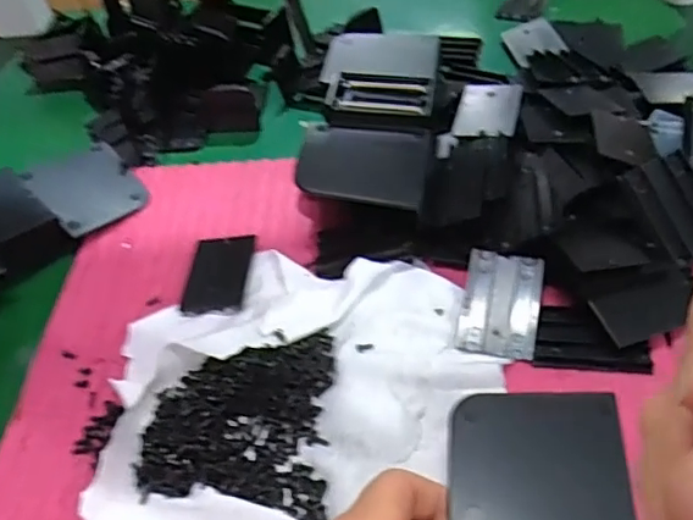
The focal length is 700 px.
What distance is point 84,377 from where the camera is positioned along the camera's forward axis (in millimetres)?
356

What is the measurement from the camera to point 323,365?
336mm

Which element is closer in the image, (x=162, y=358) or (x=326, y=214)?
(x=162, y=358)

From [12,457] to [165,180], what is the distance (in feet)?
0.653

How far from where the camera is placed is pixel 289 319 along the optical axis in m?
0.352

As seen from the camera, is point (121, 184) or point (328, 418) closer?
point (328, 418)

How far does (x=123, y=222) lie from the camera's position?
0.434m

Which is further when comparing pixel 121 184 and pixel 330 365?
pixel 121 184

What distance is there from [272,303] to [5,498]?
150 mm

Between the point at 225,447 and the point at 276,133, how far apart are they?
25.7cm

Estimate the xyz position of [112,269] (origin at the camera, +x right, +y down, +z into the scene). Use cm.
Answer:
(-13.5, 0.5, 40.7)

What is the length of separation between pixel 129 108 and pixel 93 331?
0.182m

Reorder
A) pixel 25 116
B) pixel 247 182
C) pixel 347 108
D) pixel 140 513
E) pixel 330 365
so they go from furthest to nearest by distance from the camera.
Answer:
pixel 25 116, pixel 247 182, pixel 347 108, pixel 330 365, pixel 140 513

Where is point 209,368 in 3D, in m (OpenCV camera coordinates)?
(-0.067, 0.053, 0.344)

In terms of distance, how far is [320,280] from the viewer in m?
0.375

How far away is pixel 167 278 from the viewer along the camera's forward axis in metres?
0.398

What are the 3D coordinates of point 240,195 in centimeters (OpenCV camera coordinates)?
(-6.7, -4.0, 44.1)

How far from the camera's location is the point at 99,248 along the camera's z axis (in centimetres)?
42.2

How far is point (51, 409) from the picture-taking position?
0.345 m

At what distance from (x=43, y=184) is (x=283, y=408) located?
0.223 metres

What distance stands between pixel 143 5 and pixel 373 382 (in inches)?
15.54

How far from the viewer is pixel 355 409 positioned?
12.63 inches

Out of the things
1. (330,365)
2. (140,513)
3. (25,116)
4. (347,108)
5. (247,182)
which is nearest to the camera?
(140,513)
